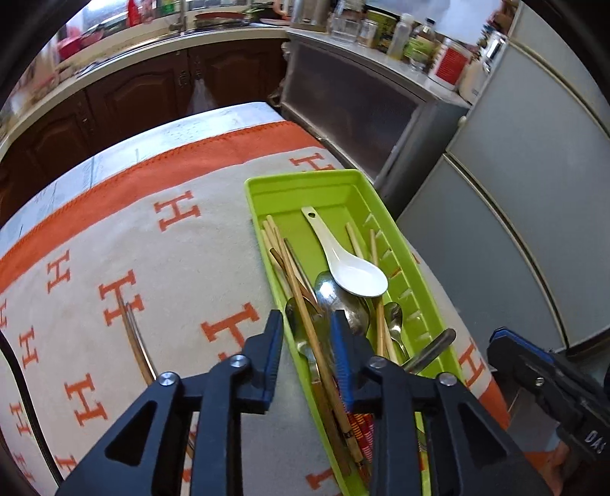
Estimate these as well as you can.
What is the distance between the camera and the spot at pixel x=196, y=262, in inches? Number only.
7.7
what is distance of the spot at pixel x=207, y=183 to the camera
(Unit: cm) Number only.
24.3
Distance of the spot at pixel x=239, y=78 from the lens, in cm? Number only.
65.4
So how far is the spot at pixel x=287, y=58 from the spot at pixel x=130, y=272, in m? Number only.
0.901
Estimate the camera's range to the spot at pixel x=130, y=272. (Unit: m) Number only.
0.179
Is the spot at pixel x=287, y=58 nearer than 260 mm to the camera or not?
Nope
